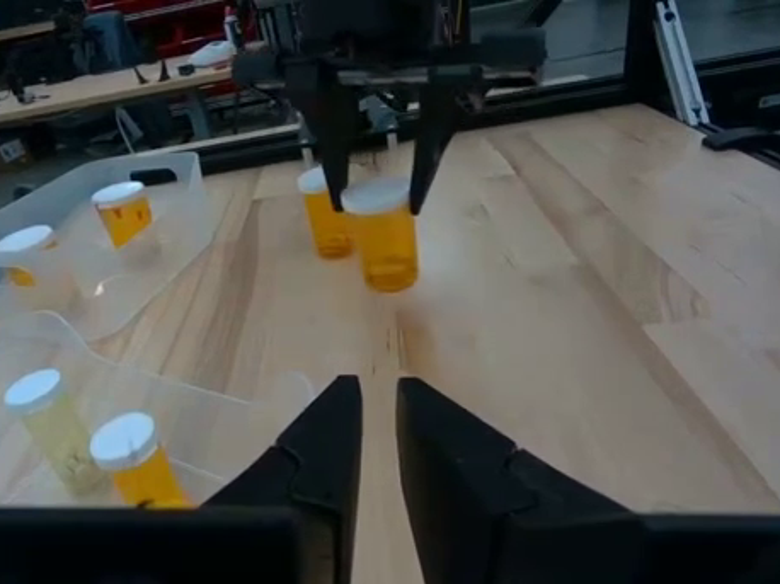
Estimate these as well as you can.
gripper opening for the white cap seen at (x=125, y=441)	2.6 centimetres
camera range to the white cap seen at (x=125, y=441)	22.0 centimetres
